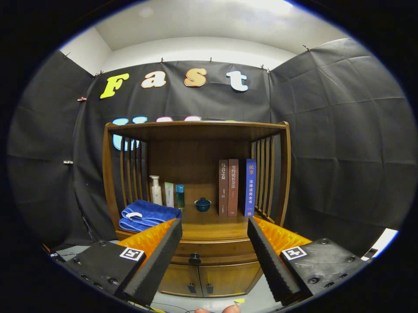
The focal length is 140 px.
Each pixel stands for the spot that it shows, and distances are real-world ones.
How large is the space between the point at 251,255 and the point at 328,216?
0.632 metres

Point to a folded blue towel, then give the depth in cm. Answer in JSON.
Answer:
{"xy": [146, 214], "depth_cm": 41.2}

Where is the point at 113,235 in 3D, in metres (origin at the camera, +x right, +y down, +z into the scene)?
(-0.979, 0.889, 0.969)

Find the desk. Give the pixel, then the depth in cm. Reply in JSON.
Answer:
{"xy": [212, 226], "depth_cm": 44.9}

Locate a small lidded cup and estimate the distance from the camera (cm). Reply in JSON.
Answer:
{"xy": [202, 204], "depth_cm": 57.9}

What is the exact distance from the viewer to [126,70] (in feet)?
3.444

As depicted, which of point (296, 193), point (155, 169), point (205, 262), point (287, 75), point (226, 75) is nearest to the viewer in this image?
point (205, 262)

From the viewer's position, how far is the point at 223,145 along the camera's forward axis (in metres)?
0.715

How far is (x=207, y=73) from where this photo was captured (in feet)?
3.847

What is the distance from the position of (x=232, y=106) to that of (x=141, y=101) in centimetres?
80.9

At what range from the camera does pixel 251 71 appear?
1.225m

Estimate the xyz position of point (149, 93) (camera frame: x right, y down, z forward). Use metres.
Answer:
(-0.543, -0.662, 1.085)

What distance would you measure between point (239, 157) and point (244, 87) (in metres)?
0.921

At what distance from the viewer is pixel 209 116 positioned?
1.131 metres

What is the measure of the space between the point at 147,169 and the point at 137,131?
1.068 ft

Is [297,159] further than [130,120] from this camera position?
No

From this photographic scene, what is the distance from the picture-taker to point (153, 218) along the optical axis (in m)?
0.393

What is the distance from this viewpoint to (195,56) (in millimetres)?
1173

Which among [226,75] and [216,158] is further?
[226,75]

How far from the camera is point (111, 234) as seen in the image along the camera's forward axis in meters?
0.957
